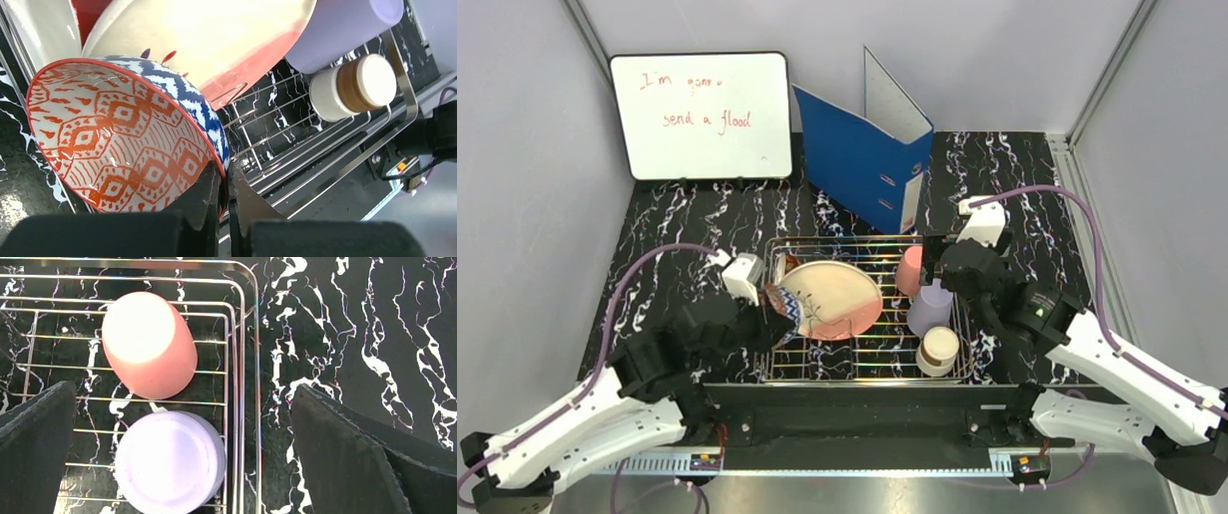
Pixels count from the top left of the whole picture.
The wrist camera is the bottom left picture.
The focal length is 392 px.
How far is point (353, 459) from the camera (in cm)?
9.2
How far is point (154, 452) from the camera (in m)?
0.228
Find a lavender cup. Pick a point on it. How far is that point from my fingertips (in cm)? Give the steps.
Where the fingertips would meet: at (179, 394), depth ≈ 14.9 cm
Lavender cup: at (168, 463), depth ≈ 22.6 cm
Ahead = object depth - fingertip depth = 22.6 - 14.9 = 7.7 cm
Right of the fingertips ≈ -0.7 cm
Down from the fingertips ≈ 5.1 cm
Distance = √(ahead² + right² + down²) = √(7.7² + (-0.7)² + 5.1²) = 9.3 cm
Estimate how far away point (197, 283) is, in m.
0.426
